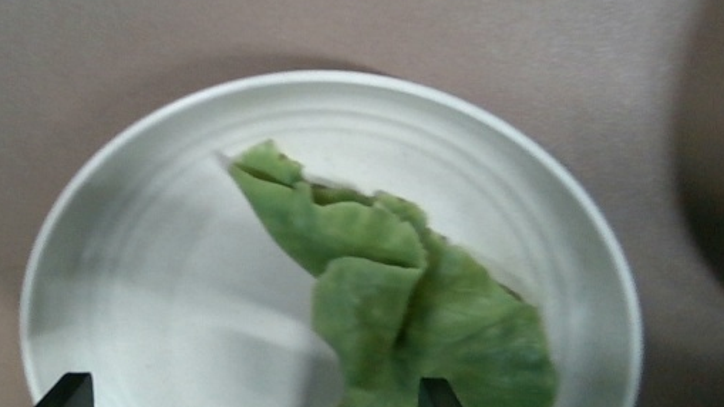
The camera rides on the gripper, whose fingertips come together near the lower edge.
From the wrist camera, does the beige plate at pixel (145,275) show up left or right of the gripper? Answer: left
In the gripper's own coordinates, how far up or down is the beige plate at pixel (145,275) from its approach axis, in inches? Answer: 1.2 in up
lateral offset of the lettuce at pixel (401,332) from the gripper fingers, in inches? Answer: 1.8 in to the right
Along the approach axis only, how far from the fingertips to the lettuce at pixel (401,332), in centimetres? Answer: around 1.3 cm
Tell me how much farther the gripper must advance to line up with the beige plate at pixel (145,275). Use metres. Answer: around 0.032 m
